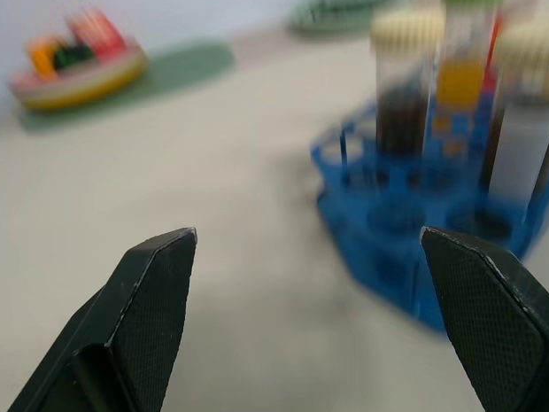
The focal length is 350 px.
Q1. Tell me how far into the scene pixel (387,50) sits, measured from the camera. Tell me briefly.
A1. Looks like 0.163 m.

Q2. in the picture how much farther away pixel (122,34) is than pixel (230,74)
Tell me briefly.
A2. Just about 0.106 m.

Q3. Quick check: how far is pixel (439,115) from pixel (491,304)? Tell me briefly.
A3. Close to 0.194 m.

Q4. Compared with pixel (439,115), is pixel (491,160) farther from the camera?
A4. no

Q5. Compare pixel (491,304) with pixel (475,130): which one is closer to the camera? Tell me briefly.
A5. Should be pixel (491,304).

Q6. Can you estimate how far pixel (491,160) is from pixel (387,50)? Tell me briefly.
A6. About 0.071 m.

